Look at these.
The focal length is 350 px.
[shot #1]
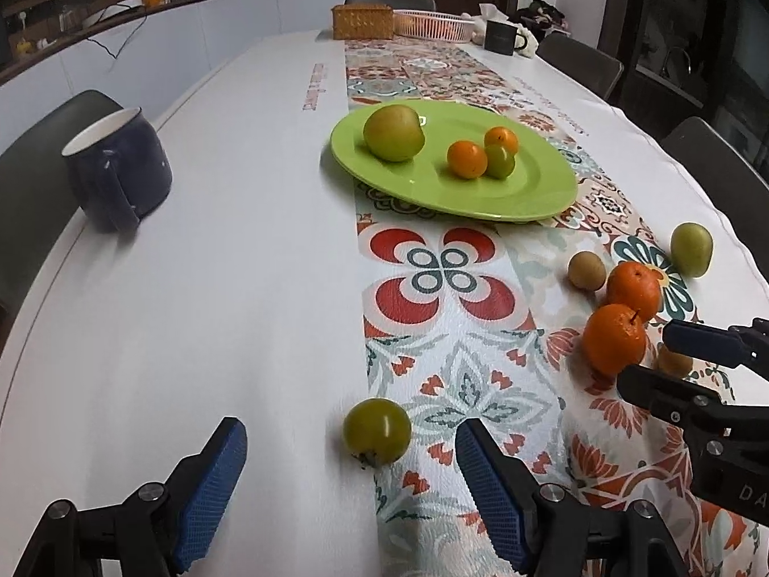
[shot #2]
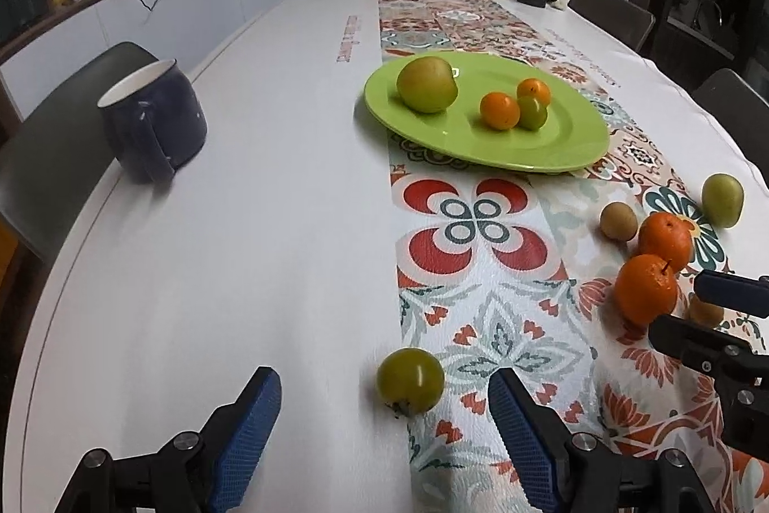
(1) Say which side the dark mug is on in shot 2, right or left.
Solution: left
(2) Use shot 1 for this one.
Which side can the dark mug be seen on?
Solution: left
